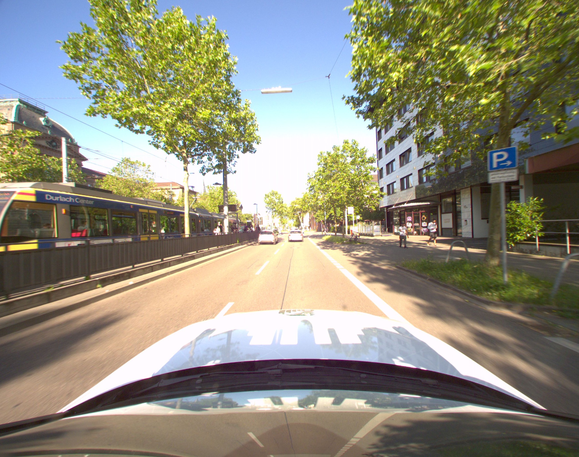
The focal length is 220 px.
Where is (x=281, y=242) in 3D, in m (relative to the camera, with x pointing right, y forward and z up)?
(-1.37, 24.92, -1.74)

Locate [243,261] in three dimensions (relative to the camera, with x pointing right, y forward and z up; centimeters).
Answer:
(-242, 1048, -164)

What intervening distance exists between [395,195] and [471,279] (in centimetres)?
2657

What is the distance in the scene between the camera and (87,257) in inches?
204

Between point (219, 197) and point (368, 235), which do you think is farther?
point (219, 197)

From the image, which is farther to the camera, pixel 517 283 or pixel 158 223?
pixel 158 223

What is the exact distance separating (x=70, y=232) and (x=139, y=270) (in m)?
4.37

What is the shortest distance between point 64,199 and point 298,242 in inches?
775

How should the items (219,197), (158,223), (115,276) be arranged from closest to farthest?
(115,276) < (158,223) < (219,197)

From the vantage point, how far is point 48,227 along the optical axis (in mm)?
9590

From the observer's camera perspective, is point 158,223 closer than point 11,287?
No

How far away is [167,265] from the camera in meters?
8.11

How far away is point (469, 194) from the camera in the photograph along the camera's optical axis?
18.2 metres

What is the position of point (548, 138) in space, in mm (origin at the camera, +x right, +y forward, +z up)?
(4233, 3590, 1447)

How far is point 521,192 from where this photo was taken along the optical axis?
14157 mm

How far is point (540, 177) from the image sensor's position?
1786 centimetres

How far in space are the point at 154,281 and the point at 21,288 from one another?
109 inches

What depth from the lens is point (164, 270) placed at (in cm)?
775

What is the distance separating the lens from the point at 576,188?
17820 millimetres

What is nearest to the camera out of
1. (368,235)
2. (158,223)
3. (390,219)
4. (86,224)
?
(86,224)

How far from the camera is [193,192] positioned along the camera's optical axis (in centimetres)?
7910

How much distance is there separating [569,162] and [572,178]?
1602cm

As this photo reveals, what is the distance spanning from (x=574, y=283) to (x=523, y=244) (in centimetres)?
702
